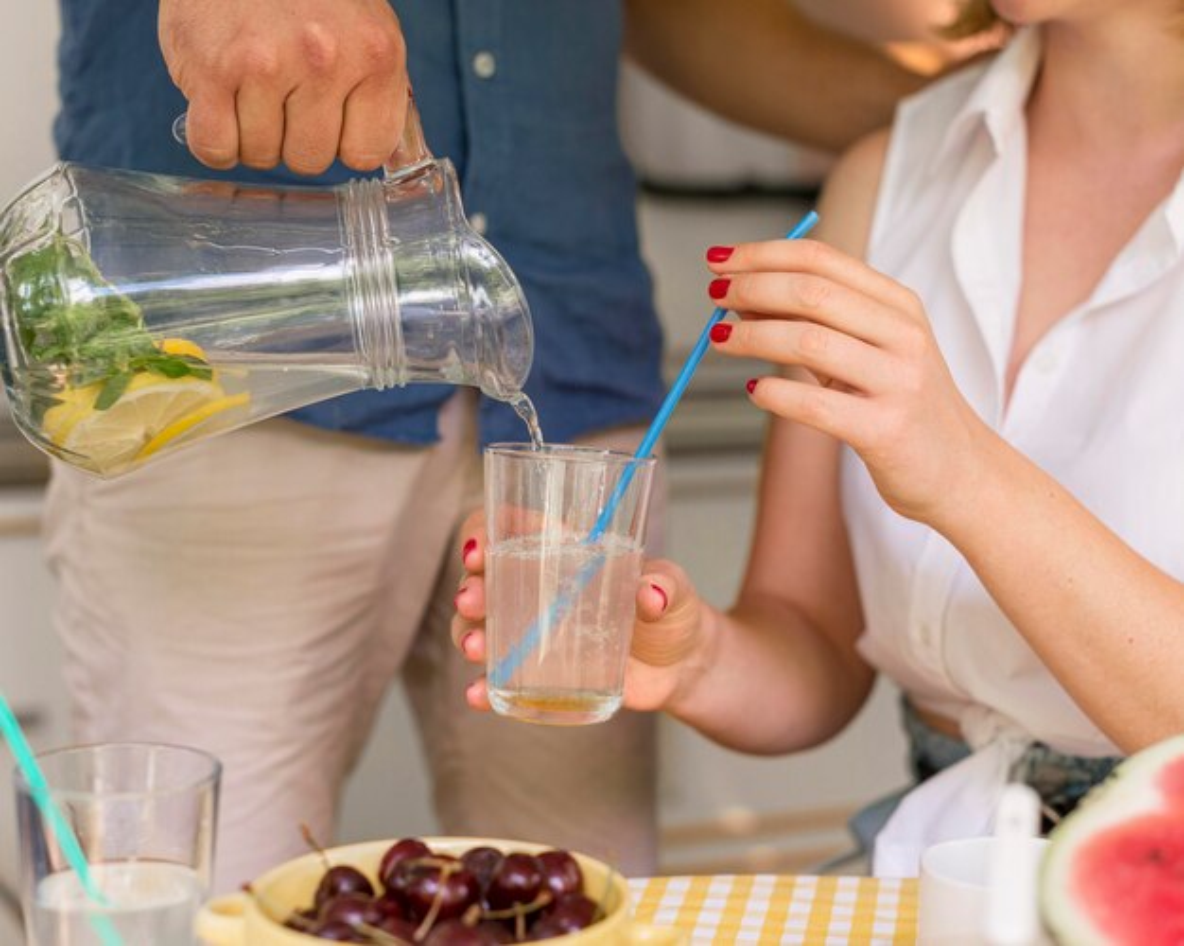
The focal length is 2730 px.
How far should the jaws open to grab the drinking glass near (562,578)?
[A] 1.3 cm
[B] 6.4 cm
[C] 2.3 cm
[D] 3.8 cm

B

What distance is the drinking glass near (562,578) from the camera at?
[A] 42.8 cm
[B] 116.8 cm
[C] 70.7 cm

B

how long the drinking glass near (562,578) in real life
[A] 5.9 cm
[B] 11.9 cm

B

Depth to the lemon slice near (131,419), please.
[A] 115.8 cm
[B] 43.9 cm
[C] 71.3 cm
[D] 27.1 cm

A

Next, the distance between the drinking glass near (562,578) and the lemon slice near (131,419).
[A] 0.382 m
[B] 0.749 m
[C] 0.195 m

C

